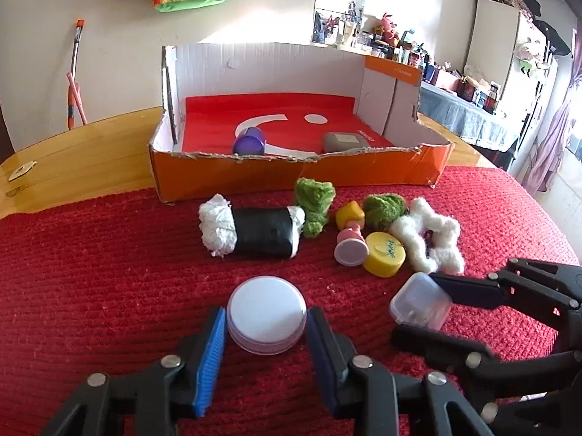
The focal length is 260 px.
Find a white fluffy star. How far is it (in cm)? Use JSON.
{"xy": [433, 234], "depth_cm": 16.0}
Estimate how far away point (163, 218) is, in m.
0.171
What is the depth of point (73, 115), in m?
0.830
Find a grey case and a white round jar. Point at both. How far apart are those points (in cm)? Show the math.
Grey case: pixel (343, 142), depth: about 22.7 cm
White round jar: pixel (266, 320), depth: about 11.4 cm
Difference across the image: about 15.5 cm
Depth difference = 22.7 - 11.4 = 11.3 cm
Straight-line distance = sqrt(difference across the image^2 + depth difference^2) = sqrt(15.5^2 + 11.3^2) = 19.2 cm
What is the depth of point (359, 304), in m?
0.135
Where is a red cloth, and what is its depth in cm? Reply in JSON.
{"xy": [98, 276], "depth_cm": 13.5}
